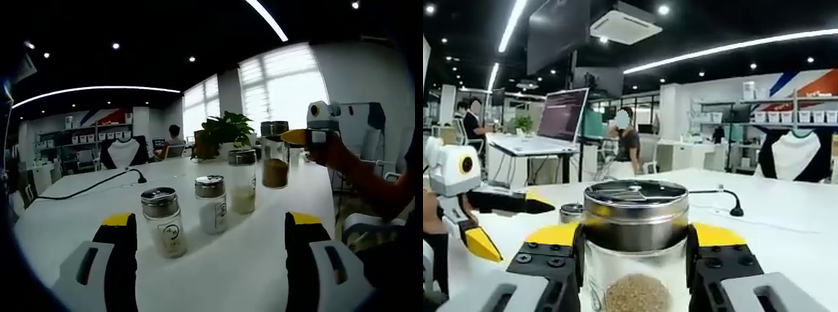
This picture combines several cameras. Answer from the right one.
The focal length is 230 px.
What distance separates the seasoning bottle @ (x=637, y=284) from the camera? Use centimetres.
9.5 cm
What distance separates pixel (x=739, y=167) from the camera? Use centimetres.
452.2 cm
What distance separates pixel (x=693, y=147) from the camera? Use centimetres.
350.1 cm
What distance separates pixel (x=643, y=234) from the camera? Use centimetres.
9.0 cm
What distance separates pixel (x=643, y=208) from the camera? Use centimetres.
8.9 cm
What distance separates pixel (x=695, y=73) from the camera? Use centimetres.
549.3 cm
